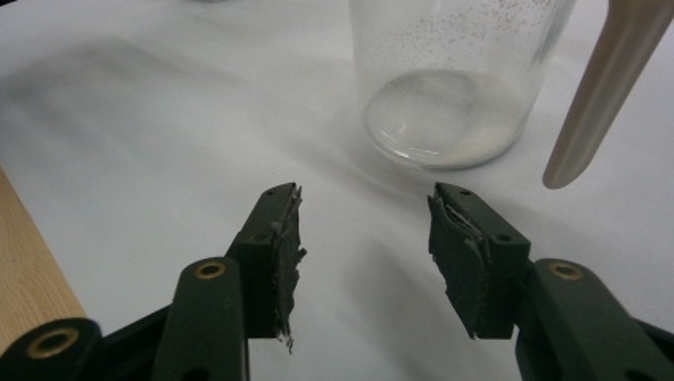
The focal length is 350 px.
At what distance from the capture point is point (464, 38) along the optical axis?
0.107 metres

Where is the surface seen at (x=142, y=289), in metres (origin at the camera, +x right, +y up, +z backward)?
(-0.077, -0.040, -0.137)

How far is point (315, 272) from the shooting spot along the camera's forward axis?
133mm

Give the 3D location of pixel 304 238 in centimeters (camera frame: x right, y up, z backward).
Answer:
(-1.3, -2.0, -14.2)

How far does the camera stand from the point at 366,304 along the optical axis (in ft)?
0.404

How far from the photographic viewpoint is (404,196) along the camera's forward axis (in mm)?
149

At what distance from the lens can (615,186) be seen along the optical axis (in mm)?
140

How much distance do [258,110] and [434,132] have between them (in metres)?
0.099

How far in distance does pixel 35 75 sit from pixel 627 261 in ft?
1.199

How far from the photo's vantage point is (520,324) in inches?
2.66

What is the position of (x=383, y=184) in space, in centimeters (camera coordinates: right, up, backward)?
(2.1, 0.2, -15.4)

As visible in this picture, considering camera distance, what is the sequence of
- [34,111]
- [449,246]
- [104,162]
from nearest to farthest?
[449,246]
[104,162]
[34,111]

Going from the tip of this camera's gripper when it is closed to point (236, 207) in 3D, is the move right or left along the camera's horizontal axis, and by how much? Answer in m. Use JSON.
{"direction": "left", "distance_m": 0.054}

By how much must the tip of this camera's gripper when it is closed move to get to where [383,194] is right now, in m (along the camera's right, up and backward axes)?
(0.012, 0.005, -0.039)

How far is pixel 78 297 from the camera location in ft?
0.453

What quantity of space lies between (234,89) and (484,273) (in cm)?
18.8

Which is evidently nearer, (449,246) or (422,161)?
(449,246)

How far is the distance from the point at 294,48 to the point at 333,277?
0.167m

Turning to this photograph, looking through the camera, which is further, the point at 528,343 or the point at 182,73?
the point at 182,73

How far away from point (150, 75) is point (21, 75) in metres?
0.108

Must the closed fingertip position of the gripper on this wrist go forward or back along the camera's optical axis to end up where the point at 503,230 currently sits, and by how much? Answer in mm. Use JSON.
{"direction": "back", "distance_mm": 41}

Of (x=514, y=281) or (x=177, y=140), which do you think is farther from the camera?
(x=177, y=140)

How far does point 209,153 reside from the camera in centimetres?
18.0

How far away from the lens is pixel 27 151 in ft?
0.652

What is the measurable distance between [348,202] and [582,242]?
0.090 m

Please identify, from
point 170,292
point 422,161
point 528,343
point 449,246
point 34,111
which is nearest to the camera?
point 528,343

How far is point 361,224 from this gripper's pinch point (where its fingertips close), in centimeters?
3.2
